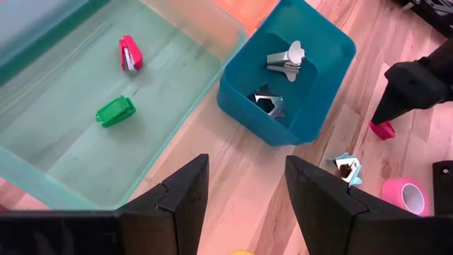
If I nudge the gripper to the left, will it move away from the pink tape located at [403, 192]? Yes or no?
yes

In this photo, is the gripper on the right or the left side of the pale green tray located at [78, 163]?
right

Along the horizontal axis, is the small green block located at [118, 110] right of the end effector? Yes or no?
no

For reaching the pink tape, does the small green block located at [118, 110] go up or down in the picture?
down

Up or down in the image: which way must the small green block located at [118, 110] move to reach the pale green tray located at [78, 163]?
down

